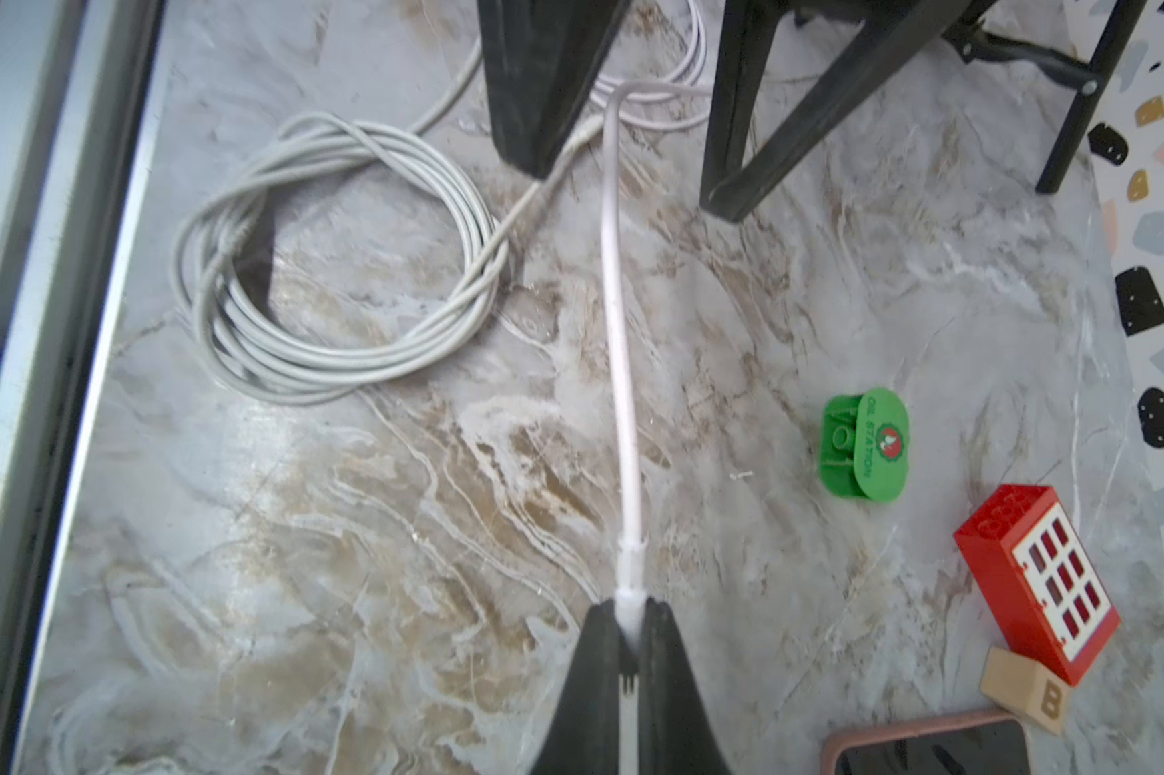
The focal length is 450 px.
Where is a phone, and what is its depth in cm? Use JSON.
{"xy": [976, 743], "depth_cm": 27.4}
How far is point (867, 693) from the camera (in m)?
0.271
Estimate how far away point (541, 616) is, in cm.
22.6
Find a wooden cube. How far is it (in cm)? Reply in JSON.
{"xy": [1021, 684], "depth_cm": 27.8}
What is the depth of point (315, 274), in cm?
22.1
